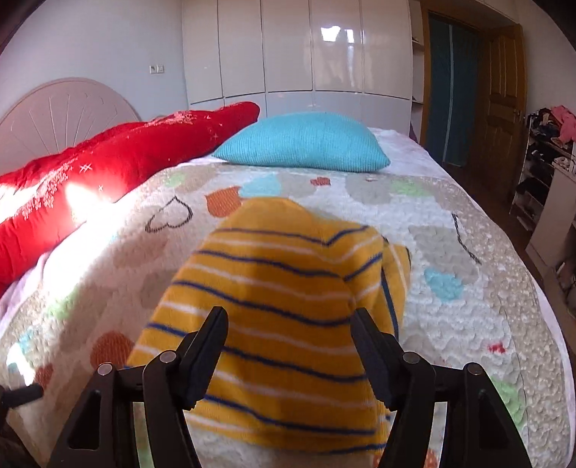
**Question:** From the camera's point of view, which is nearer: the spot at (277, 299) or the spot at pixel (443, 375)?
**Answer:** The spot at pixel (443, 375).

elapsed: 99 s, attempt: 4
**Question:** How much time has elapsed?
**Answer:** The elapsed time is 99 seconds.

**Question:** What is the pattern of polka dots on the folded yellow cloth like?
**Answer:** It has stripes, not polka dots.

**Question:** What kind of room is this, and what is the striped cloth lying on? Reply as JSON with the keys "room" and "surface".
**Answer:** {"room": "bedroom", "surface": "bed"}

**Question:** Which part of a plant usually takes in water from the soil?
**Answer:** The roots

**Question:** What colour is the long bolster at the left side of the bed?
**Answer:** The long bolster is red.

